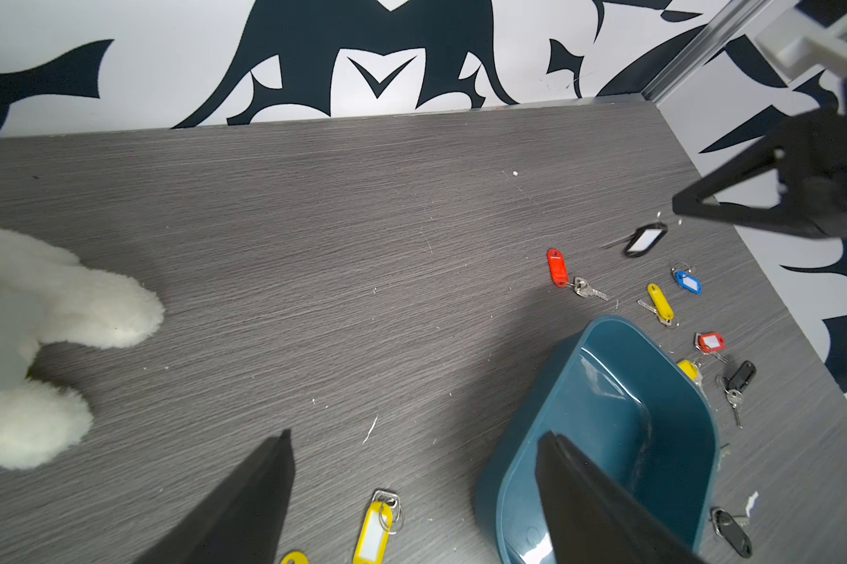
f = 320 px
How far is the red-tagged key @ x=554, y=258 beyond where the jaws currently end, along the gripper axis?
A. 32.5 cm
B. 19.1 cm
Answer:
A. 32.5 cm
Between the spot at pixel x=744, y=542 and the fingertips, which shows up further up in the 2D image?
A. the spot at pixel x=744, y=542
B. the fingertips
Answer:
B. the fingertips
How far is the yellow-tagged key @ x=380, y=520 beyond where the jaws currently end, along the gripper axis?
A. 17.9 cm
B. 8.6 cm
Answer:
B. 8.6 cm
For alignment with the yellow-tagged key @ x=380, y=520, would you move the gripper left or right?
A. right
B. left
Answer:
B. left
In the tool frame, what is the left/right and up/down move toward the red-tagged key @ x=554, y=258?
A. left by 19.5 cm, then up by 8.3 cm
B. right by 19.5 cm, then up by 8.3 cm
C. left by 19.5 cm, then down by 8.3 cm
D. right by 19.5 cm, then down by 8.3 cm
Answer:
D. right by 19.5 cm, then down by 8.3 cm
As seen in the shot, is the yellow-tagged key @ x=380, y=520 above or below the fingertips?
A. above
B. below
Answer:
B. below
